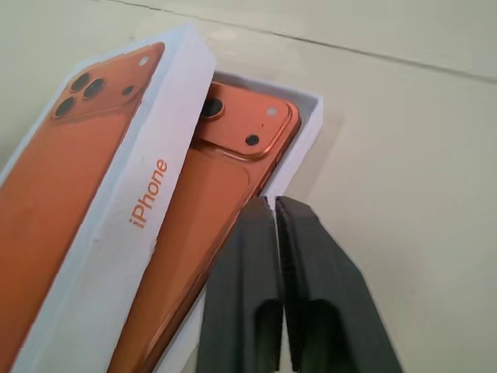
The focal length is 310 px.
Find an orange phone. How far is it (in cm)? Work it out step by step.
Position in the image: (245, 131)
Opposite edges: (169, 342), (259, 93)
Size in pixels = √((259 − 169)² + (342 − 93)²) = 265 px
Real size ≈ 11.7 cm
Depth = focal length × real size ÷ size in pixels = 310 × 11.7 ÷ 265 = 13.7 cm
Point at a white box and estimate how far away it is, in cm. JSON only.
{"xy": [74, 332], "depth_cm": 9.2}
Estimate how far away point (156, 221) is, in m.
0.115
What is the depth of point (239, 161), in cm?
13.8
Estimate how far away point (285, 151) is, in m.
0.140
